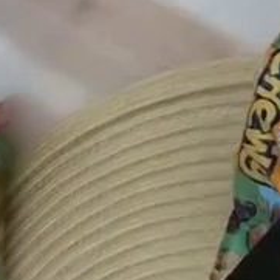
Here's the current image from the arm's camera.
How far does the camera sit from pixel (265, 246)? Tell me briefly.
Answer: Depth: 0.085 meters.
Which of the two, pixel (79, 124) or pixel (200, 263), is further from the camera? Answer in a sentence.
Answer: I'd go with pixel (79, 124).
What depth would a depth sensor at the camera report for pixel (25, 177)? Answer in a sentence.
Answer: The camera is 0.194 meters from pixel (25, 177).
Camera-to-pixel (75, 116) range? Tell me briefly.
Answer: Depth: 0.180 meters.
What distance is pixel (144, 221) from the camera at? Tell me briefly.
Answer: Around 0.164 meters.
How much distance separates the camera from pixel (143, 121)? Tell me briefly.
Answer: Around 0.163 meters.
